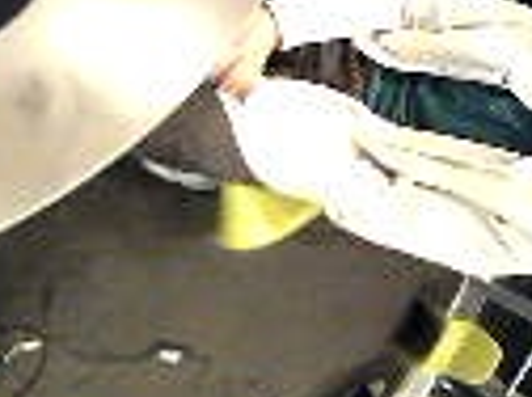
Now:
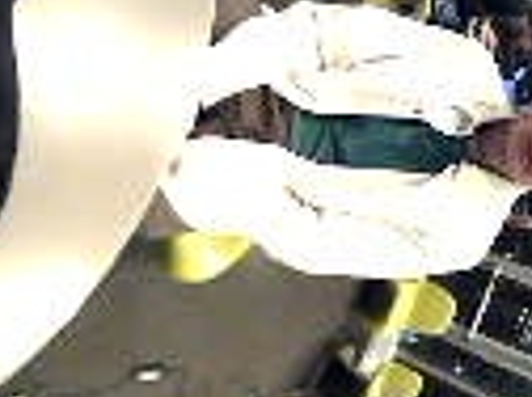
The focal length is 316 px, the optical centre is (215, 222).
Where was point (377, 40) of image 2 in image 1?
[466, 8]
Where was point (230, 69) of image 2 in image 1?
[310, 12]
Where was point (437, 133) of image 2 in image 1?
[523, 108]
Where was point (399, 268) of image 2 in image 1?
[470, 255]
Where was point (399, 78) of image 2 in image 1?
[486, 46]
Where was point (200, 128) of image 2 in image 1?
[274, 71]
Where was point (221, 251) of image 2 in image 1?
[273, 220]
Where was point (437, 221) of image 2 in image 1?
[515, 208]
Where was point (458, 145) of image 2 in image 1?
out of view
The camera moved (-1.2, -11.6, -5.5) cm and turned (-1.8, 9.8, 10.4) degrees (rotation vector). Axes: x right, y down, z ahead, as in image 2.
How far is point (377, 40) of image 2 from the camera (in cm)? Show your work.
In image 1: (466, 8)
Lens distortion: too large to triangulate
Depth ≈ 47.5 cm
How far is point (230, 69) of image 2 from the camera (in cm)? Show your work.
In image 1: (310, 12)
Lens distortion: too large to triangulate
Depth ≈ 51.4 cm
